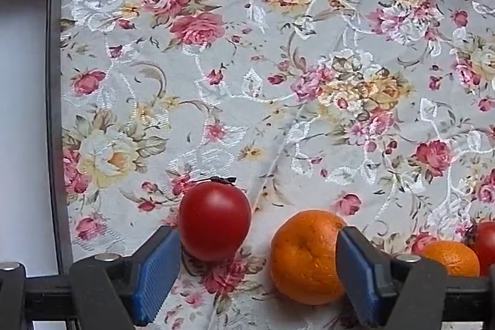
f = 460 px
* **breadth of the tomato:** 3 cm
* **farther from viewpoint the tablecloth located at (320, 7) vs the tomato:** the tablecloth
